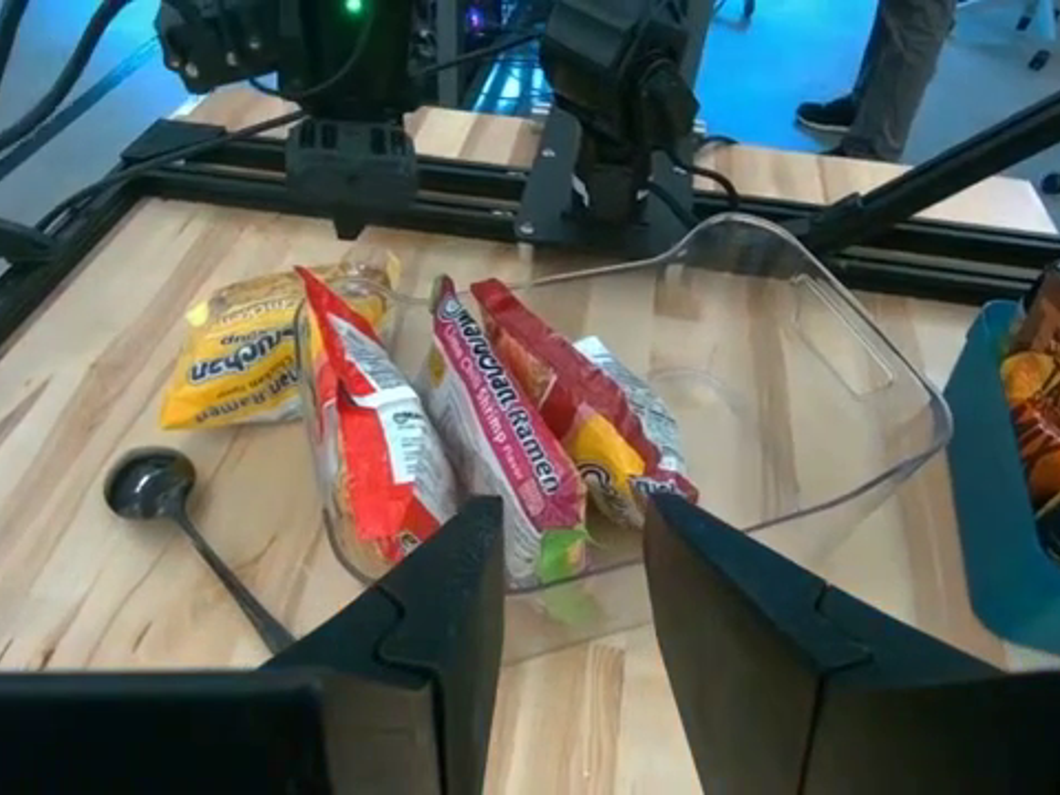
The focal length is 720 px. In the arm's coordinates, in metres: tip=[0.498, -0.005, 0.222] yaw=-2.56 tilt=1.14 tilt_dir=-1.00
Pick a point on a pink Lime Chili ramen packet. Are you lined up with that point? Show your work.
Pink Lime Chili ramen packet: at (511, 464)
Spot straight below the gripper: below the image
Offset right in the image ≈ -0.011 m
Offset up in the image ≈ 0.110 m
Image right, in the arm's axes = (cos(yaw), sin(yaw)) = (cos(-2.56), sin(-2.56)) = (-0.836, -0.549)
Image up, in the arm's axes = (-sin(yaw), cos(yaw)) = (0.549, -0.836)
Move = offset right × image right + offset up × image up = -0.011 × (-0.836, -0.549) + 0.110 × (0.549, -0.836) = (0.070, -0.086) m
Goal = tip + move = (0.498, -0.005) + (0.070, -0.086) = (0.568, -0.091) m
Length of the move = √(0.070² + (-0.086)²) = 0.111 m
Lined up (within 0.02 m)? 0.111 ≥ 0.02, so no
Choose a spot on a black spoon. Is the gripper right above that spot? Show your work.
Black spoon: at (149, 484)
Spot straight below the gripper: below the image
Offset right in the image ≈ -0.198 m
Offset up in the image ≈ 0.167 m
Image right, in the arm's axes = (cos(yaw), sin(yaw)) = (cos(-2.56), sin(-2.56)) = (-0.836, -0.549)
Image up, in the arm's axes = (-sin(yaw), cos(yaw)) = (0.549, -0.836)
Move = offset right × image right + offset up × image up = -0.198 × (-0.836, -0.549) + 0.167 × (0.549, -0.836) = (0.257, -0.031) m
Goal = tip + move = (0.498, -0.005) + (0.257, -0.031) = (0.755, -0.036) m
Length of the move = √(0.257² + (-0.031)²) = 0.259 m
Lined up (within 0.02 m)? 0.259 ≥ 0.02, so no
